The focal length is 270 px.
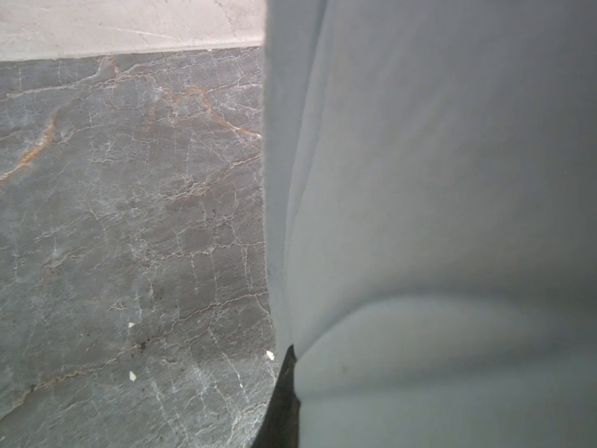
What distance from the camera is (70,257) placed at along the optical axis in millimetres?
170

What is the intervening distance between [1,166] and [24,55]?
9.2 centimetres

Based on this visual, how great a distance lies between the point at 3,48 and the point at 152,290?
0.710ft

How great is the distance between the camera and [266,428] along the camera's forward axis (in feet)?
0.217

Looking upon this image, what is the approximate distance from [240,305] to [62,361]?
0.309ft

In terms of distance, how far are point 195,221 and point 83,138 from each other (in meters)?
0.099

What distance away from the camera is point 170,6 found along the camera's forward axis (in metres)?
0.216

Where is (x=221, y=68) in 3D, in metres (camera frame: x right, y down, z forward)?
(-0.062, -0.118, 0.219)

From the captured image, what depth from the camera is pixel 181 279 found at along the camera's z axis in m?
0.169

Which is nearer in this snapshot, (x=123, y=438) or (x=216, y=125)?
(x=123, y=438)

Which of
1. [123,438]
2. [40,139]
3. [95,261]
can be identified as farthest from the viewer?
[40,139]

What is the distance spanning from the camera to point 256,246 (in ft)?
0.580

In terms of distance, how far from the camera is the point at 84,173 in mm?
186

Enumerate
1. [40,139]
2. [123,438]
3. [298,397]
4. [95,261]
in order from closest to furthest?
[298,397] → [123,438] → [95,261] → [40,139]

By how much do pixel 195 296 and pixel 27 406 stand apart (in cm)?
8.9

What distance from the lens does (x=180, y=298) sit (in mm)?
166

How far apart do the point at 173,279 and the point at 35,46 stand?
8.20 inches

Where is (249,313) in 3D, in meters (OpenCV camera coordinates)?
(-0.028, 0.049, 0.165)

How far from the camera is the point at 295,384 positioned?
78mm

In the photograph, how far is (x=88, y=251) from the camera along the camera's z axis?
0.561ft

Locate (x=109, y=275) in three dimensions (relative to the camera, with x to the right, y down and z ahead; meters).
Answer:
(-0.111, 0.028, 0.168)

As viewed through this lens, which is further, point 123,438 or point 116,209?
point 116,209
